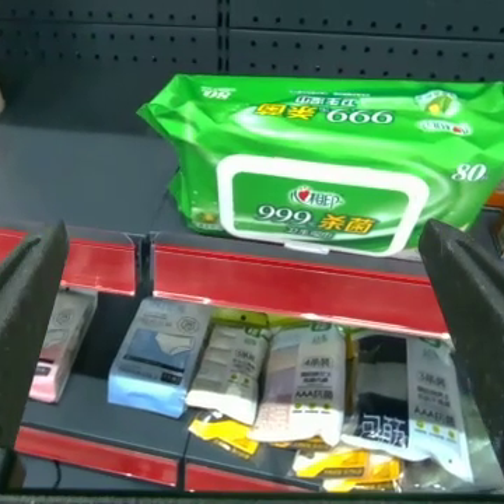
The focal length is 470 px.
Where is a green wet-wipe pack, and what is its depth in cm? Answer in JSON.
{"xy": [326, 161], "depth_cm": 24.9}
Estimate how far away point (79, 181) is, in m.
0.40
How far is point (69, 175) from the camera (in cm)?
40.6
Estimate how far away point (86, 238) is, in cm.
34.8
